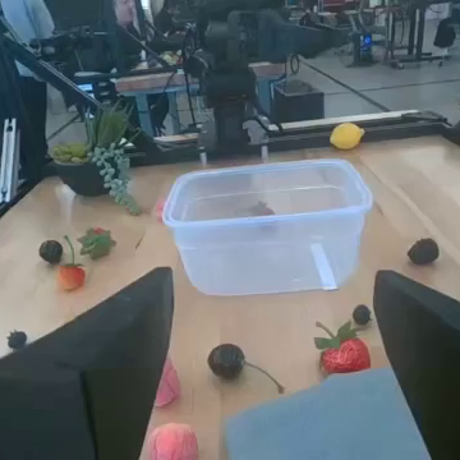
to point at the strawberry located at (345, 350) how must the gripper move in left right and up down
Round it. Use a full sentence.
The lateral and vertical move bringing the gripper in line with the strawberry located at (345, 350) is 6 cm right and 11 cm down.

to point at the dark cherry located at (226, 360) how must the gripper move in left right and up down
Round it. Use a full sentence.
The lateral and vertical move bringing the gripper in line with the dark cherry located at (226, 360) is 2 cm left and 13 cm down.

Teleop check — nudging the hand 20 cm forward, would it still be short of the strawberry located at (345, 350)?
No.

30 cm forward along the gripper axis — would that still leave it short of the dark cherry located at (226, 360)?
No.

